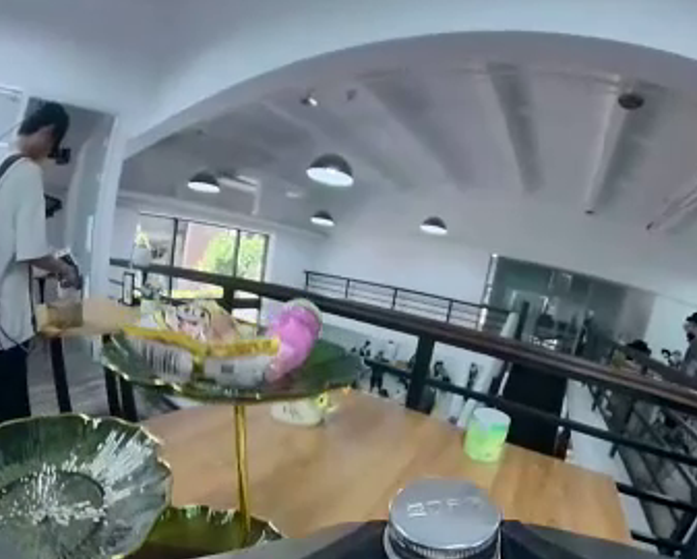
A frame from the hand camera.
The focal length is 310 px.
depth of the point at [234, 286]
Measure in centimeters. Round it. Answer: Maybe 181 centimeters.
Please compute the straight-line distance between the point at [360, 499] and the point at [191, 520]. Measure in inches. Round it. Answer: approx 11 inches
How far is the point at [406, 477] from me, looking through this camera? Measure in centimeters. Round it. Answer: Maybe 52 centimeters.
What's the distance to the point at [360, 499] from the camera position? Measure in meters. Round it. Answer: Its depth is about 0.44 meters.
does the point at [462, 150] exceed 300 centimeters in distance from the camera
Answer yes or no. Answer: Yes
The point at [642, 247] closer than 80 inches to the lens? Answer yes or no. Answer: No
